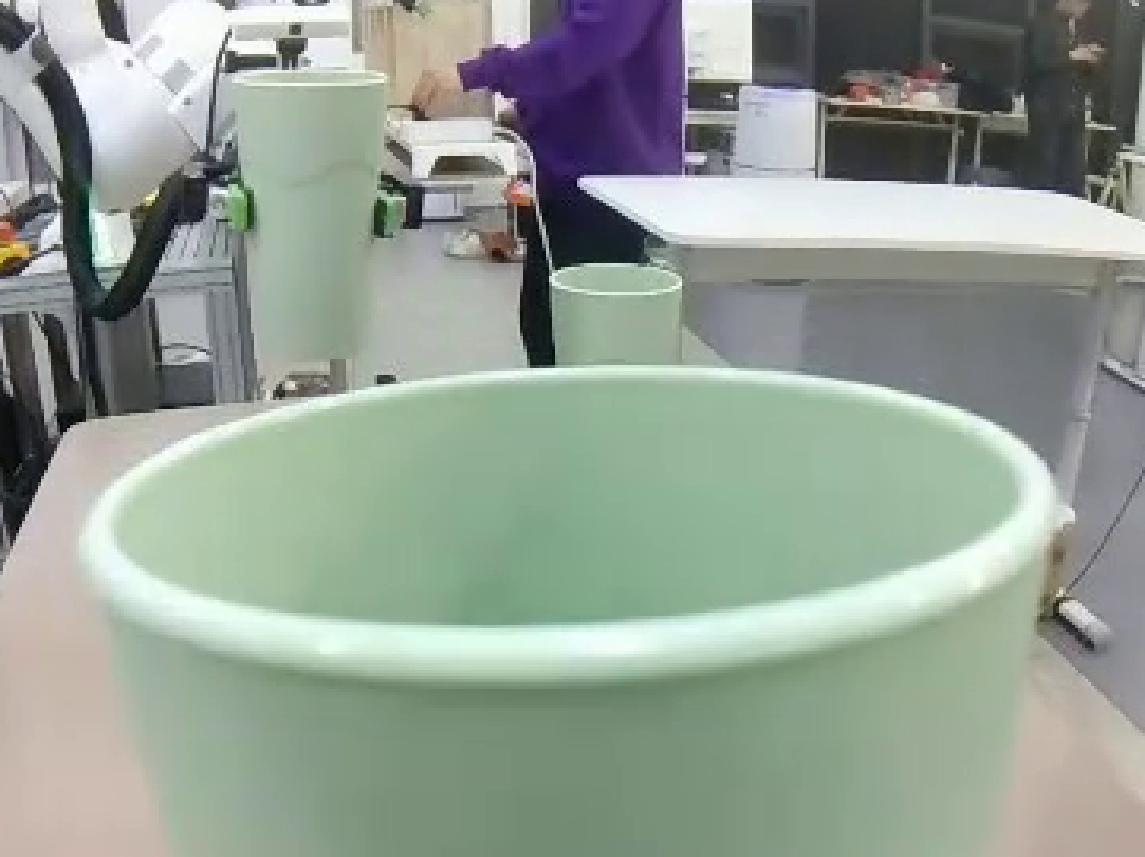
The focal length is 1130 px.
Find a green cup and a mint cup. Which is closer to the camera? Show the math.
Green cup: at (613, 312), depth ≈ 71.1 cm
Mint cup: at (578, 703), depth ≈ 6.0 cm
Depths: 6.0 < 71.1
Closer: mint cup
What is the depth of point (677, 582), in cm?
12.3
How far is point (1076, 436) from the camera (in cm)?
210.7
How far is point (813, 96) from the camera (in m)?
4.469
